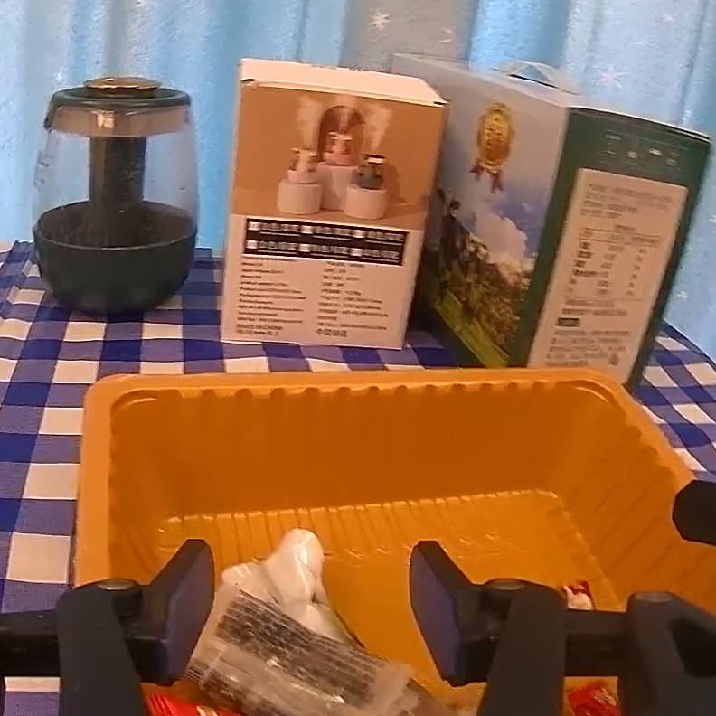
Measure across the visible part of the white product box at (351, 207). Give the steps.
Physical span: about 13.2 cm
Opposite edges: (230, 198), (426, 214)
Apparent span = sqrt((426 - 230)^2 + (214 - 198)^2) = 197 px
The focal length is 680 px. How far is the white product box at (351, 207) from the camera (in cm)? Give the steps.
Depth = focal length * physical span / apparent span = 680 * 13.2 / 197 = 45.6 cm
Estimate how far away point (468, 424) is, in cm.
33.4
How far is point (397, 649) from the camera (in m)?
0.272
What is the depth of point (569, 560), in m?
0.325
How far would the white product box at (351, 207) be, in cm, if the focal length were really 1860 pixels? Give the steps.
Depth = focal length * physical span / apparent span = 1860 * 13.2 / 197 = 124.6 cm
